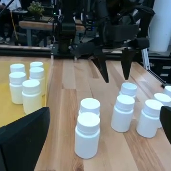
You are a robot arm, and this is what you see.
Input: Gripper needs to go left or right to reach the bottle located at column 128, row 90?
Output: Right.
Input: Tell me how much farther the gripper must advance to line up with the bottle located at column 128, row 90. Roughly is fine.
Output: 229 millimeters.
